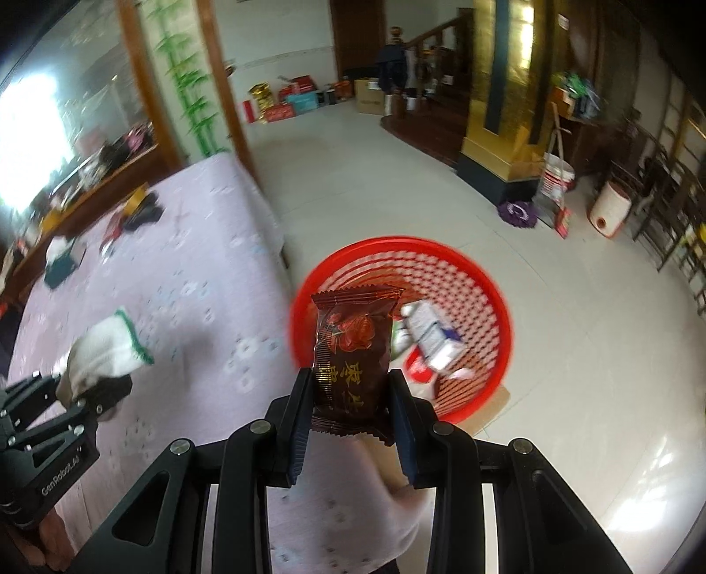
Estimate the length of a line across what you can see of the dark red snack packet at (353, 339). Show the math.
Physical size ~ 6.5 cm
Endpoints: (347, 435), (357, 287)
Size in the image = sqrt((357 - 347)**2 + (435 - 287)**2) = 148 px
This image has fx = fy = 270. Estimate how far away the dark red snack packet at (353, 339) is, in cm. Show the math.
Depth = focal length * physical size / size in the image = 270 * 6.5 / 148 = 11.9 cm
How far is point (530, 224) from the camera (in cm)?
141.0
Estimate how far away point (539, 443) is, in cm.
76.4
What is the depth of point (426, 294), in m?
0.33
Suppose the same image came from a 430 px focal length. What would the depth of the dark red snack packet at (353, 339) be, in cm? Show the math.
Depth = focal length * physical size / size in the image = 430 * 6.5 / 148 = 18.9 cm
